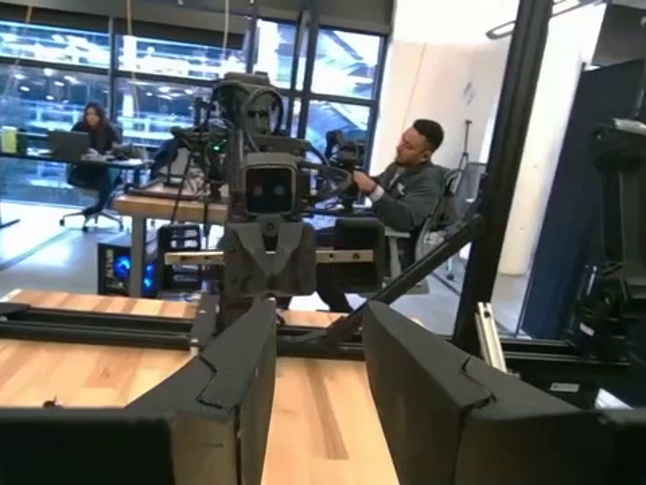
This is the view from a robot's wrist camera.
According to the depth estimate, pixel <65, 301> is seventy-two centimetres from the camera.
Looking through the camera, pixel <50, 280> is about two hundred ninety-three centimetres away.
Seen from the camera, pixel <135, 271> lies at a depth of one hundred ninety centimetres.
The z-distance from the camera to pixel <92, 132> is three hundred sixty-five centimetres.
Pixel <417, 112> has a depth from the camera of four hundred fourteen centimetres.
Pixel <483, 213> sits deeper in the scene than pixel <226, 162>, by twenty-five centimetres.
